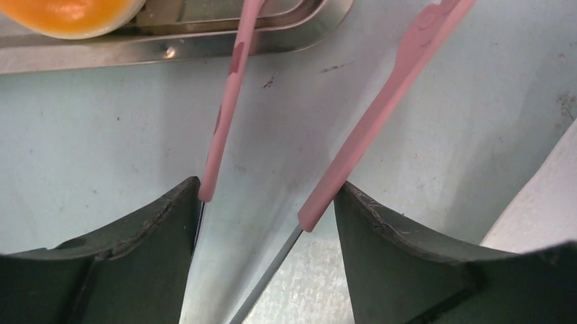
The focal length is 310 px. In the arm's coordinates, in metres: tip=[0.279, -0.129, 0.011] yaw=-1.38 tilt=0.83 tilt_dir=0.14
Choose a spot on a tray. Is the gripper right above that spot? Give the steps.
Tray: pixel (182, 27)
Spot straight below the gripper: (267, 185)
Error right in the picture ≈ -0.039 m
Error up in the picture ≈ 0.076 m
Picture right, in the arm's axes = (cos(yaw), sin(yaw)) = (cos(-1.38), sin(-1.38)) = (0.190, -0.982)
Picture up, in the arm's axes = (-sin(yaw), cos(yaw)) = (0.982, 0.190)
Move = error right * picture right + error up * picture up = -0.039 * (0.190, -0.982) + 0.076 * (0.982, 0.190) = (0.067, 0.053) m
Goal = tip + move = (0.279, -0.129) + (0.067, 0.053) = (0.346, -0.076) m
Length of the move = sqrt(0.067^2 + 0.053^2) = 0.085 m
Lined up (within 0.02 m)? 0.085 >= 0.02, so no
